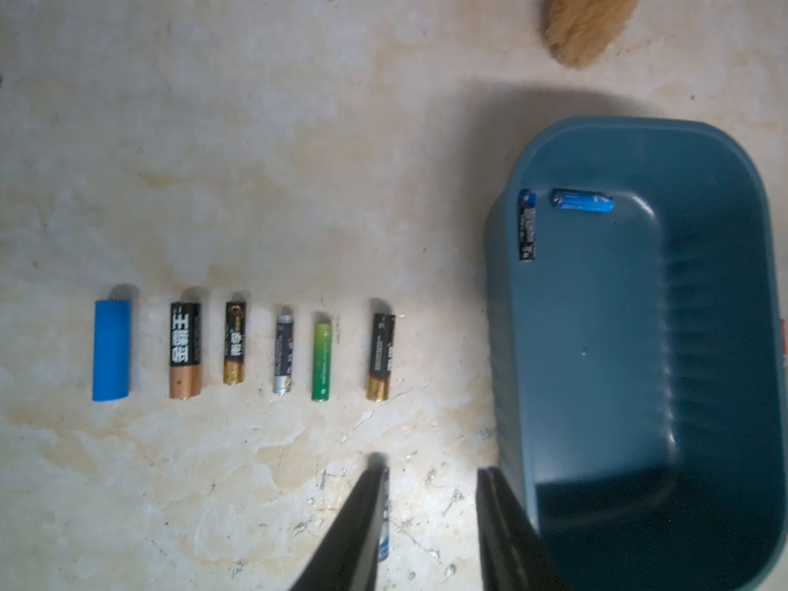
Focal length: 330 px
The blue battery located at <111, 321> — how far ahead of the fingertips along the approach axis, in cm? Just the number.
8.4

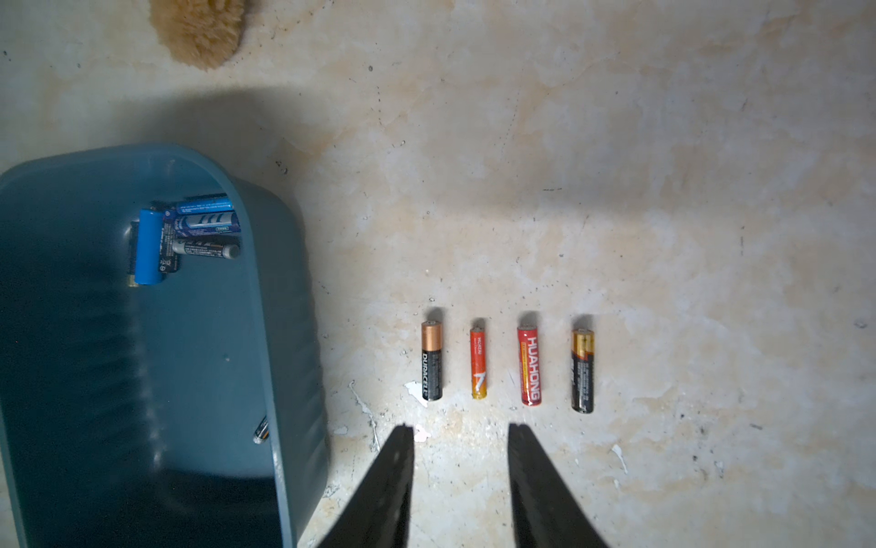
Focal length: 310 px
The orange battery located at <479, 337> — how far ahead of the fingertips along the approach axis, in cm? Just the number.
10.1

